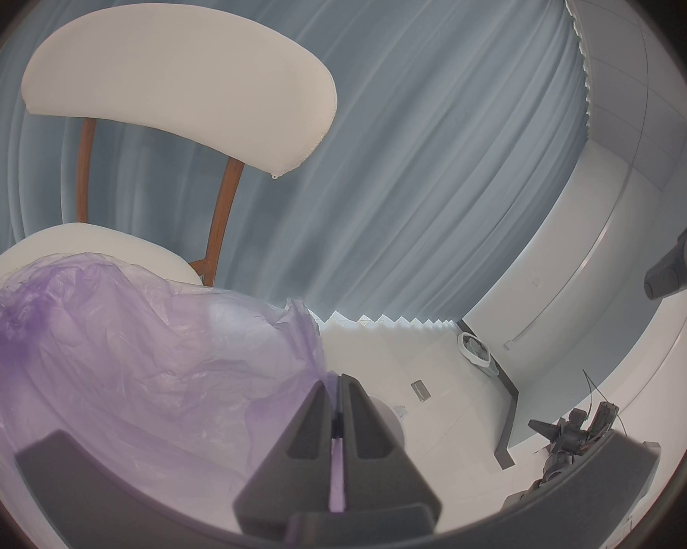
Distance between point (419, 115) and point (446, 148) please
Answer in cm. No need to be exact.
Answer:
Somewhere around 20 centimeters.
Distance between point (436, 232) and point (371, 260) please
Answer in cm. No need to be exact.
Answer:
Somewhere around 41 centimeters.
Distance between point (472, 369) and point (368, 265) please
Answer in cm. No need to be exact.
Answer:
Somewhere around 153 centimeters.
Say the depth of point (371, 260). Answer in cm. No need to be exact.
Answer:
Its depth is about 80 centimeters.
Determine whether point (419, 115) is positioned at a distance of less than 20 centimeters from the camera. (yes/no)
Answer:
no
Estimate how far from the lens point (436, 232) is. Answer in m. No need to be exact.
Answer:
0.94 meters.
